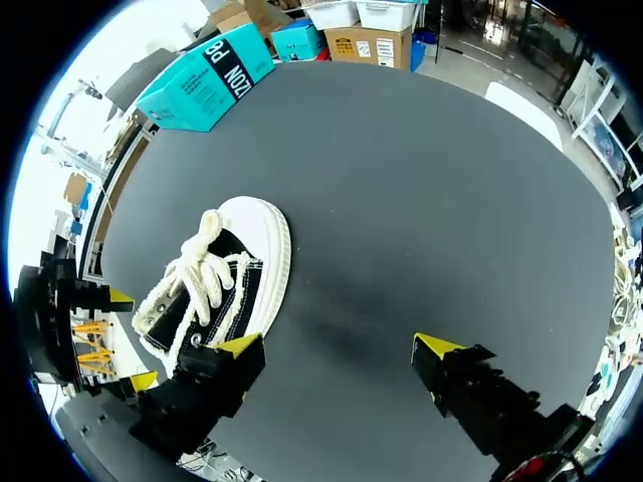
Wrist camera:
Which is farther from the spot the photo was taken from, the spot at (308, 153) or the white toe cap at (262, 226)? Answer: the spot at (308, 153)
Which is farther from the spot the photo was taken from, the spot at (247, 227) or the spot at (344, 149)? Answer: the spot at (344, 149)
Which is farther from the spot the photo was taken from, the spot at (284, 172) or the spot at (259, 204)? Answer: the spot at (284, 172)
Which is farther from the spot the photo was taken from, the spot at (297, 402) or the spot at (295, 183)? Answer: the spot at (295, 183)
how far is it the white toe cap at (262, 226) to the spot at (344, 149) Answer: 13.9 cm
